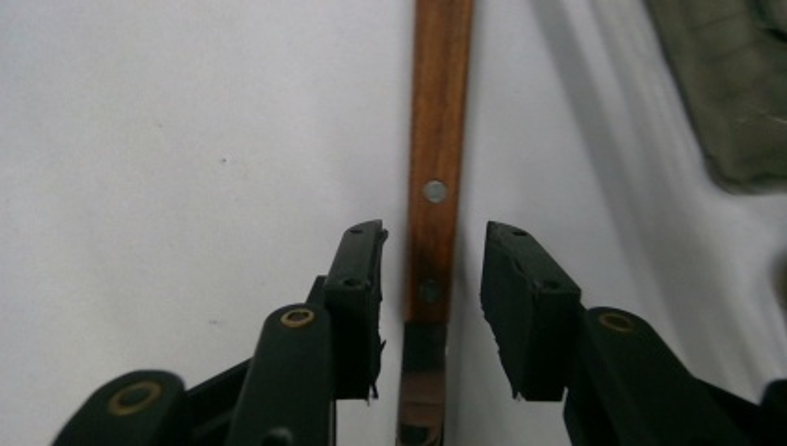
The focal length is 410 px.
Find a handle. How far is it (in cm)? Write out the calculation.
Position in the image: (437, 157)
Opposite edges: (411, 160), (459, 162)
Size in pixels = sqrt((459 - 411)^2 + (162 - 160)^2) = 48 px
Real size: about 1.3 cm
Depth = focal length * real size / size in pixels = 410 * 1.3 / 48 = 11.1 cm
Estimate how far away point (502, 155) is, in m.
0.116
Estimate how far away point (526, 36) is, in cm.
11.5
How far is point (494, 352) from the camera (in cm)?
11.8
